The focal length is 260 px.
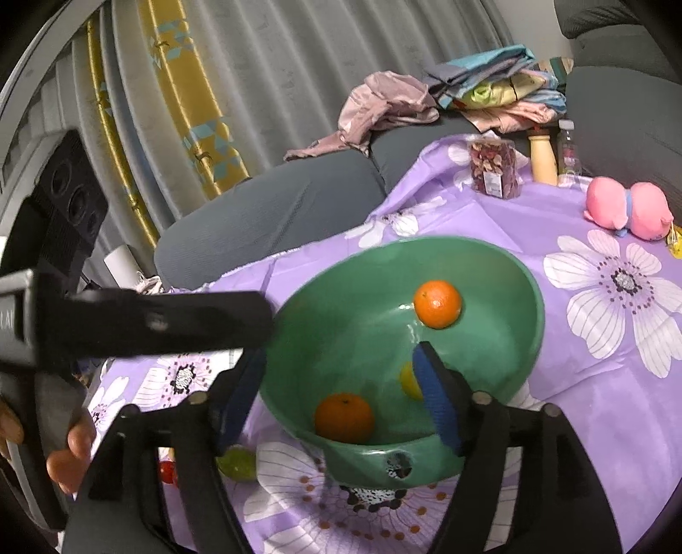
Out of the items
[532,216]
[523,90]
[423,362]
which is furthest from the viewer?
[523,90]

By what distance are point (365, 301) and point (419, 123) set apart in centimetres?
51.2

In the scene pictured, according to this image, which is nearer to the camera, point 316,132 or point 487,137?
point 487,137

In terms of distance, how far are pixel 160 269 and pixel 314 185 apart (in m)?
0.596

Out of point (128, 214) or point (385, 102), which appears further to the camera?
point (128, 214)

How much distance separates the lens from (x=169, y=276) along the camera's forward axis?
727mm

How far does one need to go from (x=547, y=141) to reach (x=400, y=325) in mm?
565

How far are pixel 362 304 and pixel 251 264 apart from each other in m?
0.470

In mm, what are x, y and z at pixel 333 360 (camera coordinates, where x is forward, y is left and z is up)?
(247, 8, -80)

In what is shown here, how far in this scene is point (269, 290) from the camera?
0.461 metres

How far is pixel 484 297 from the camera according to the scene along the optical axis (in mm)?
209

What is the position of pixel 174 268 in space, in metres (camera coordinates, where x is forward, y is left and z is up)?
(0.718, 0.541, 0.033)

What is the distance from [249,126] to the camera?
35.81 inches

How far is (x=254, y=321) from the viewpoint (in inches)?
2.95

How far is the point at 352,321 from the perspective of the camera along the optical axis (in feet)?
0.898

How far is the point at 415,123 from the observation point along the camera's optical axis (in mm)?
545

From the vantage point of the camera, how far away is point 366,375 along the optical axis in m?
0.226

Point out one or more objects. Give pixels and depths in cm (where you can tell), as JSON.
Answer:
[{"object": "wooden bottle", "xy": [542, 160], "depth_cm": 42.4}, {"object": "citrus", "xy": [408, 379]}, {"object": "pink plush toy", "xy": [626, 209]}, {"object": "green bowl", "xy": [503, 272], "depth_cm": 17.5}, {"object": "green fruit", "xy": [236, 462], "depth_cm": 15.5}, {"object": "small red fruit", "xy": [168, 472]}]
